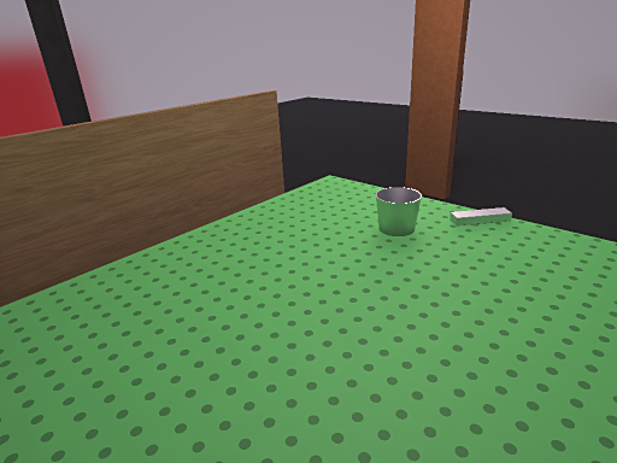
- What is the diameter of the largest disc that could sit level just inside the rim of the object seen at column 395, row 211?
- 80 millimetres
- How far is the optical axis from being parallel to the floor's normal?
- 64 deg
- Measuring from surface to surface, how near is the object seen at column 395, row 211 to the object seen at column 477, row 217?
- 75 millimetres
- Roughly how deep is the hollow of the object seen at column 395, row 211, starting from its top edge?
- 65 millimetres
